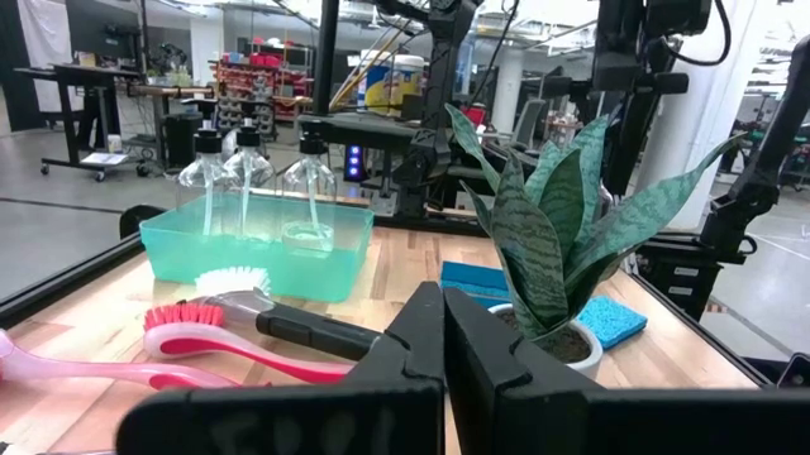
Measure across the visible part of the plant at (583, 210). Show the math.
True size ≈ 14.5 cm
Opposite edges: (575, 316), (591, 123)
Size in the image = √((591 − 575)² + (316 − 123)²) = 194 px
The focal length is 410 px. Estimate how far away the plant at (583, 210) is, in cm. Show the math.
Distance = focal length × true size ÷ size in the image = 410 × 14.5 ÷ 194 = 30.6 cm
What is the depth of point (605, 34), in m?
0.556
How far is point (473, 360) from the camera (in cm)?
7.2
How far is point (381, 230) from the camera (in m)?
0.740
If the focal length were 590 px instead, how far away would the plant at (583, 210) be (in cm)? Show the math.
Distance = focal length × true size ÷ size in the image = 590 × 14.5 ÷ 194 = 44.1 cm
